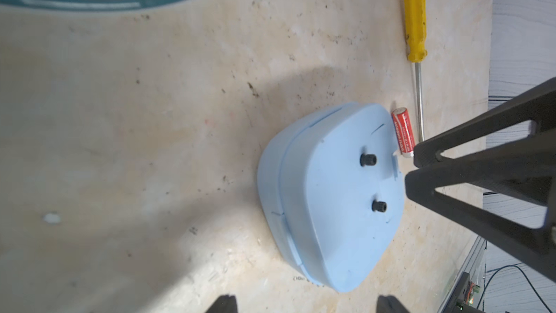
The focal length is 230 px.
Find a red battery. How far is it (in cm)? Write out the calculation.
Location: (400, 115)
Opposite edges: (398, 108), (410, 156)
Apparent size = √((410 - 398)² + (156 - 108)²) = 49 px
Real size ≈ 4.6 cm
Depth = focal length × real size / apparent size = 230 × 4.6 / 49 = 21.6 cm
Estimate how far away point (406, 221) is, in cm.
26.6
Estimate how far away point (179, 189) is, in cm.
9.9
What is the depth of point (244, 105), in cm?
11.6
